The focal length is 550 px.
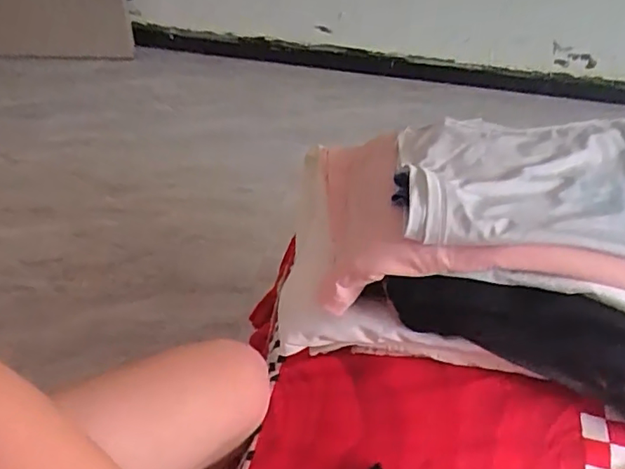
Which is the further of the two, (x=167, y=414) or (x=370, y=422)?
(x=370, y=422)

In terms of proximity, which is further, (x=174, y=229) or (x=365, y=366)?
(x=174, y=229)

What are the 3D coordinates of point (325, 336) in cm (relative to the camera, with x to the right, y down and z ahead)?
(1.3, 10.3, 55.5)

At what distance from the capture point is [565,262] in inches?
18.81

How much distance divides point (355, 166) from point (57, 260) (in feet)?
3.212

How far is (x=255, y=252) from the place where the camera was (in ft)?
4.675

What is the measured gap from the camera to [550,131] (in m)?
0.623

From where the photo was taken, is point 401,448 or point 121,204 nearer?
point 401,448

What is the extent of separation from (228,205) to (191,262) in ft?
0.715

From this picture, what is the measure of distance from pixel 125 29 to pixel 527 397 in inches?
97.39

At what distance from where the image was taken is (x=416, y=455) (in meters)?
0.504

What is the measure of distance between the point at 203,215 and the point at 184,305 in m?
0.361

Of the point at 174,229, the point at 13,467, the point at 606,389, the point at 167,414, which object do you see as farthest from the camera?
the point at 174,229

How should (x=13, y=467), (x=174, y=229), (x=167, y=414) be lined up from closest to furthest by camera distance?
(x=13, y=467), (x=167, y=414), (x=174, y=229)

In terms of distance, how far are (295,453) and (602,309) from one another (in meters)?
0.312

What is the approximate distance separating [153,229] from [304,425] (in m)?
1.081

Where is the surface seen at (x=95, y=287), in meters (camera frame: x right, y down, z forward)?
(-0.490, 0.120, 1.268)

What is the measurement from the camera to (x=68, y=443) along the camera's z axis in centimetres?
32.3

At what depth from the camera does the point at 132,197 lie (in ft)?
5.401

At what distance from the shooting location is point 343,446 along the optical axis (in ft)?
1.702

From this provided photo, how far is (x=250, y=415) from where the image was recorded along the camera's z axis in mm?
518

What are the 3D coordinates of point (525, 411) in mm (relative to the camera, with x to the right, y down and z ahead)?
(211, 175, 537)

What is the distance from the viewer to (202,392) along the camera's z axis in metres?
0.491
